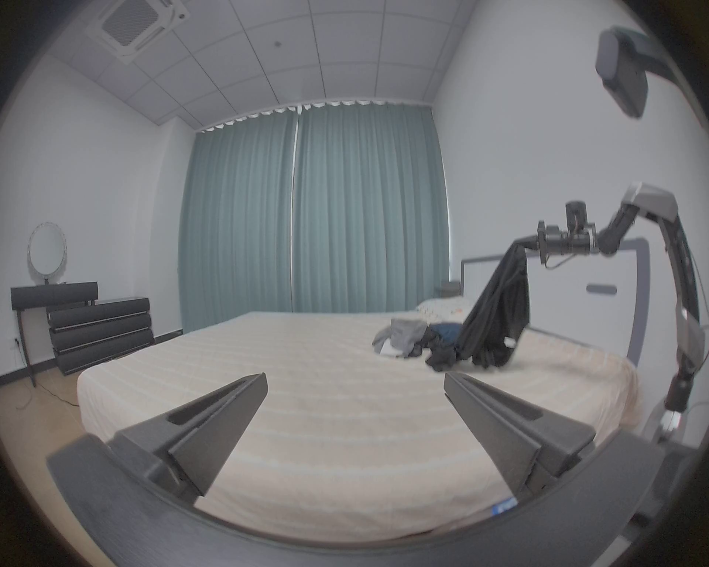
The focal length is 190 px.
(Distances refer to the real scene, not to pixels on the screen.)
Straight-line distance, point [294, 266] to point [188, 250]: 1.52m.
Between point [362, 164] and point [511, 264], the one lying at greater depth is point [362, 164].
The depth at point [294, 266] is 1.96m.
